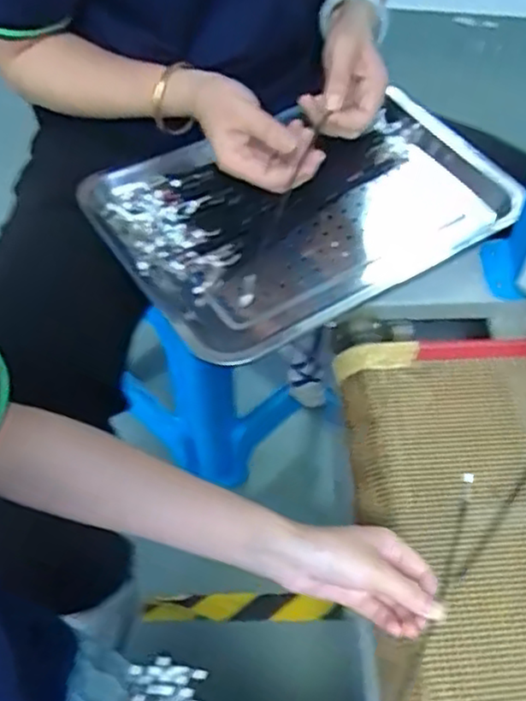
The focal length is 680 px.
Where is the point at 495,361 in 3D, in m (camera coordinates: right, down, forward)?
(0.219, 0.010, 0.623)

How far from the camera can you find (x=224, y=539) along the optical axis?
458 mm

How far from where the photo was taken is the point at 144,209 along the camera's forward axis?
72.6 centimetres

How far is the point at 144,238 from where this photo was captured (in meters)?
0.714

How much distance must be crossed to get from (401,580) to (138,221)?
0.453 m

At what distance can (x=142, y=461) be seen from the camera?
1.555 ft

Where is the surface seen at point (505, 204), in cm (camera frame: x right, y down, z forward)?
(25.1, -14.9, 69.6)

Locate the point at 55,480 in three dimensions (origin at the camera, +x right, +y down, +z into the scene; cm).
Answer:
(-13.4, 8.6, 46.0)

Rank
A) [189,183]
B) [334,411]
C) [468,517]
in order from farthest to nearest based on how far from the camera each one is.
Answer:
[334,411] > [189,183] > [468,517]

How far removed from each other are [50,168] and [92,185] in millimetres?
105

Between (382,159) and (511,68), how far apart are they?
137.8cm

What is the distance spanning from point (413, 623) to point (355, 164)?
503mm

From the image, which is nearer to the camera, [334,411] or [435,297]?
[435,297]

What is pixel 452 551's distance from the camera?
526 millimetres

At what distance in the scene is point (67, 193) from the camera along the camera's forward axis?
33.05 inches

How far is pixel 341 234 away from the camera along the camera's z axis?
71.3 centimetres

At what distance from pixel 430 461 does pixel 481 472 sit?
0.045 metres

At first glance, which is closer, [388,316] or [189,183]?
[388,316]

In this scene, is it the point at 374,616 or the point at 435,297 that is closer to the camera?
the point at 374,616

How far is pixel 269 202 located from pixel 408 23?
146.1cm

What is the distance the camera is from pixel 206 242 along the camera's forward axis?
2.273 feet

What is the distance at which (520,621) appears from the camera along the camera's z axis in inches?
19.31

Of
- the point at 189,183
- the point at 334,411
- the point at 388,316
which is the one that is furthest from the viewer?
the point at 334,411
